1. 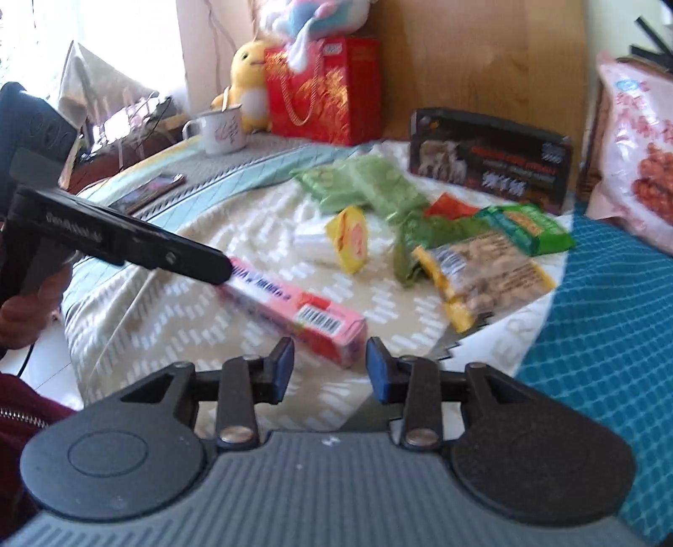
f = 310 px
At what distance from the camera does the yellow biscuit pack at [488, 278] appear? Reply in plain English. Its depth is about 17.4 centimeters.
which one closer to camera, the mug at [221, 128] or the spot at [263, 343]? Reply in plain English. Closer: the spot at [263, 343]
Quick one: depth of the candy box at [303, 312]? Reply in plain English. About 16.5 centimeters.
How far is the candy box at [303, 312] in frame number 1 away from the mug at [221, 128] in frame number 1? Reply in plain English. Roughly 46.1 centimeters.
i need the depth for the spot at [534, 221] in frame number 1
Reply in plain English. The camera is 22.4 centimeters from the spot at [534, 221] in frame number 1.
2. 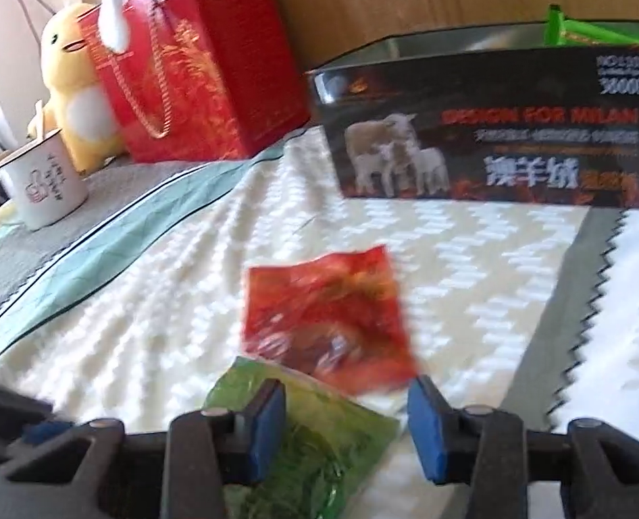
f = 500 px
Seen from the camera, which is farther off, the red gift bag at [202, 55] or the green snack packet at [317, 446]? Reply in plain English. The red gift bag is the more distant one.
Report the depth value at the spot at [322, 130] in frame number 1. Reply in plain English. Its depth is about 51.3 centimeters.
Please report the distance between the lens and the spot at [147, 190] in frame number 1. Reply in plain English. Its depth is about 40.5 centimeters.
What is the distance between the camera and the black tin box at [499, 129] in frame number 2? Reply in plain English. Somewhere near 23.3 centimeters.
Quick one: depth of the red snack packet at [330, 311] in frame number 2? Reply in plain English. Its depth is about 20.1 centimeters.
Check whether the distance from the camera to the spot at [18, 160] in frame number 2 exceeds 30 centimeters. Yep.
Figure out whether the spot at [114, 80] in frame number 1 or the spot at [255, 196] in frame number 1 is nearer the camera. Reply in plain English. The spot at [255, 196] in frame number 1 sits closer.
